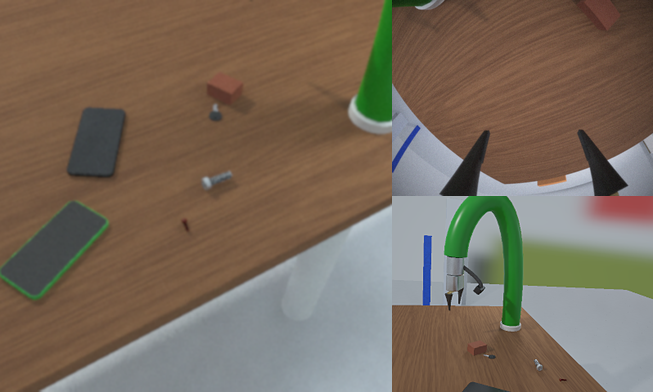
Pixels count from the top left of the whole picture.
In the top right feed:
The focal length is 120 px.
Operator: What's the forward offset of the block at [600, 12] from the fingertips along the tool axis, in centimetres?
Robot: approx. 8.2 centimetres
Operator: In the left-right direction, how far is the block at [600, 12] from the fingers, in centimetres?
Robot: right by 8.8 centimetres
